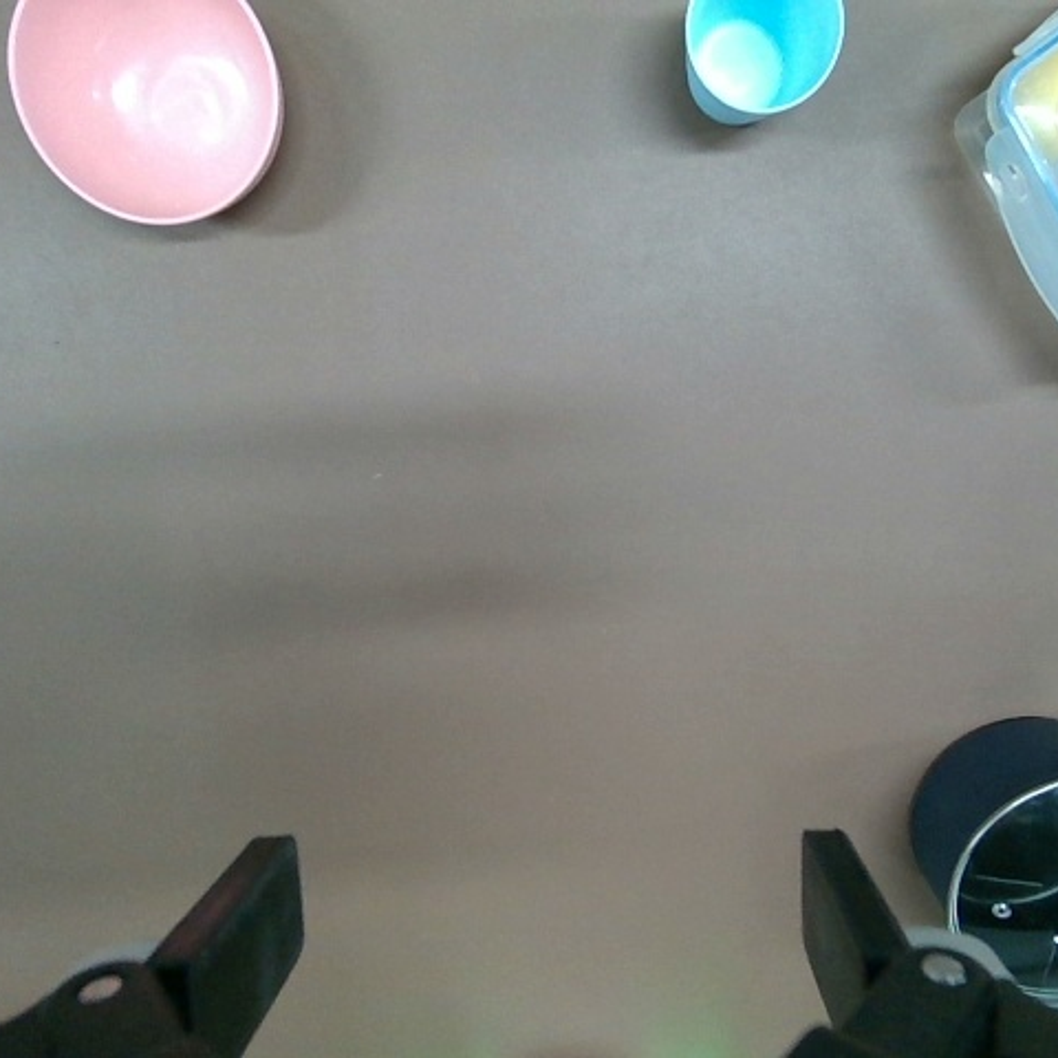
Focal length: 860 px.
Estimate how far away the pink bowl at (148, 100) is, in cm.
43.2
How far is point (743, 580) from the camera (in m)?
0.559
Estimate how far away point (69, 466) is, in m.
0.530
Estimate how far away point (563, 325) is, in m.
0.514
